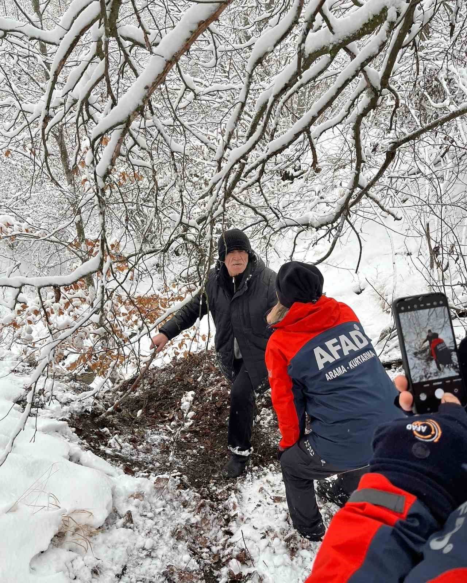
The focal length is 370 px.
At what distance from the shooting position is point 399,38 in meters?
1.69

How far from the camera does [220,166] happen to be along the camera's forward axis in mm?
1927

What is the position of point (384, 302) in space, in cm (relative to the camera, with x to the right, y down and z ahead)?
(240, 17, 582)

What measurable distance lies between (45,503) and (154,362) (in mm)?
4494

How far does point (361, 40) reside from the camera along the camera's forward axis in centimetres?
430

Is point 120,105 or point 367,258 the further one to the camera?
point 367,258

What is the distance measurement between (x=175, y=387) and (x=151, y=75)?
3.71 meters

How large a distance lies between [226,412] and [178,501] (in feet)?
4.48

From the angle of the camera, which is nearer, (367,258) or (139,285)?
(367,258)

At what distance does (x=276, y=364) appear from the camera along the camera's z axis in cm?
200

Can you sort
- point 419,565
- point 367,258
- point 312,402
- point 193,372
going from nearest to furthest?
point 419,565 → point 312,402 → point 193,372 → point 367,258

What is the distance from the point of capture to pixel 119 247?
4.33 metres

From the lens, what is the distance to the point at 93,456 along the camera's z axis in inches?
105

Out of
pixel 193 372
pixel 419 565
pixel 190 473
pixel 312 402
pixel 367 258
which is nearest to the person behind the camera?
pixel 419 565

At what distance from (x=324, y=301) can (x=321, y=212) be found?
3.34 m

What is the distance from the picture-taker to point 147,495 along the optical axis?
2.56m

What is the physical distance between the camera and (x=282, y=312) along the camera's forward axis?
2164 mm

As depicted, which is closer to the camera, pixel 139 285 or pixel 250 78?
pixel 250 78

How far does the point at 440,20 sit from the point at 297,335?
4.88 meters

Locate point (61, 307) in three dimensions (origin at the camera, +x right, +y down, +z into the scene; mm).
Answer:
(-1684, 159, 3580)

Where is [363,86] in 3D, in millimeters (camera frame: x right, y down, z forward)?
(760, -1201, 2148)

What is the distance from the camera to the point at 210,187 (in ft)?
6.48

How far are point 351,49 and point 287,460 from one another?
7.75ft
